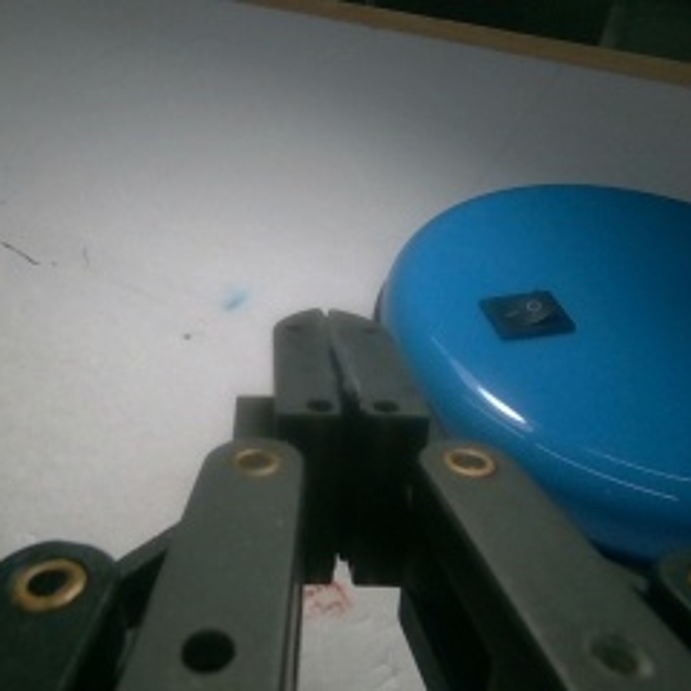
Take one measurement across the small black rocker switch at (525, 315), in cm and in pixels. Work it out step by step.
Actual size ~ 2.0 cm
Endpoints: (489, 321), (563, 310)
Apparent size = sqrt((563 - 489)**2 + (321 - 310)**2) = 75 px
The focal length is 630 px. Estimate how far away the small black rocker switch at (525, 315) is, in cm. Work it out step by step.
Depth = focal length * actual size / apparent size = 630 * 2.0 / 75 = 16.8 cm
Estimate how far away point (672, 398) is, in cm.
14.9
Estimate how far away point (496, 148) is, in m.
0.29
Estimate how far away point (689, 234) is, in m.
0.20
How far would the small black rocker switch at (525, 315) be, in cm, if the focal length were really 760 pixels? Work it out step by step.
Depth = focal length * actual size / apparent size = 760 * 2.0 / 75 = 20.3 cm
